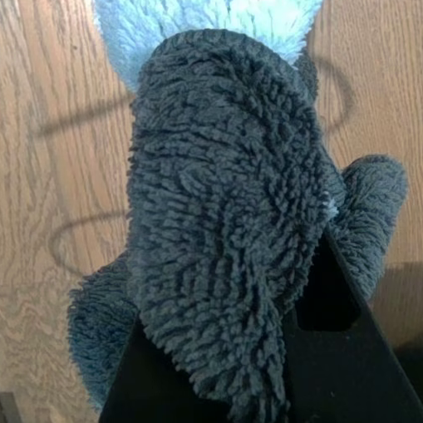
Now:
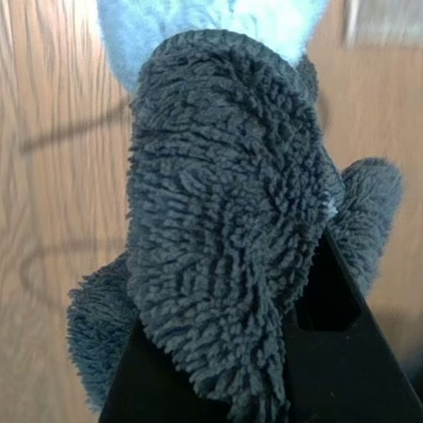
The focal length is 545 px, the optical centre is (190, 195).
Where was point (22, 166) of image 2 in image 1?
[41, 139]
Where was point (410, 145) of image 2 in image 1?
out of view
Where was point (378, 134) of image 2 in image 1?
[416, 70]
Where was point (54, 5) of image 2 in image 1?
out of view
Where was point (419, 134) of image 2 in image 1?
out of view
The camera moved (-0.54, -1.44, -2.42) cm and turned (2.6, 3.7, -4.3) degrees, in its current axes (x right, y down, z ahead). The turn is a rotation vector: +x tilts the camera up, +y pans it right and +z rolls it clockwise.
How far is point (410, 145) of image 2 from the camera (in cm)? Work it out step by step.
Match in image 1: out of view, so can't triangulate
Depth ≈ 50.5 cm
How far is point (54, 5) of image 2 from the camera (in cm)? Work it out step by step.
Match in image 1: out of view, so can't triangulate
Depth ≈ 45.3 cm
